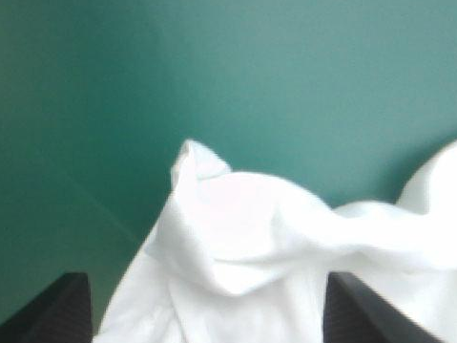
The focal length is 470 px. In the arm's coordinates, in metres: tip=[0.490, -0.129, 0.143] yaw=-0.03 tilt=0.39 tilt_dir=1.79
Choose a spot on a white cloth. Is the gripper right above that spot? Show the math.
White cloth: at (208, 340)
Going straight down, the gripper lands at: (224, 269)
Offset right in the image ≈ -0.007 m
Offset up in the image ≈ -0.027 m
Image right, in the arm's axes = (cos(yaw), sin(yaw)) = (cos(-0.03), sin(-0.03)) = (1.000, -0.030)
Image up, in the arm's axes = (-sin(yaw), cos(yaw)) = (0.030, 1.000)
Move = offset right · image right + offset up · image up = -0.007 · (1.000, -0.030) + (-0.027) · (0.030, 1.000) = (-0.008, -0.027) m
Goal = tip + move = (0.490, -0.129) + (-0.008, -0.027) = (0.482, -0.156) m
Length of the move = √((-0.008)² + (-0.027)²) = 0.028 m
Lined up (within 0.02 m)? 0.028 ≥ 0.02, so no
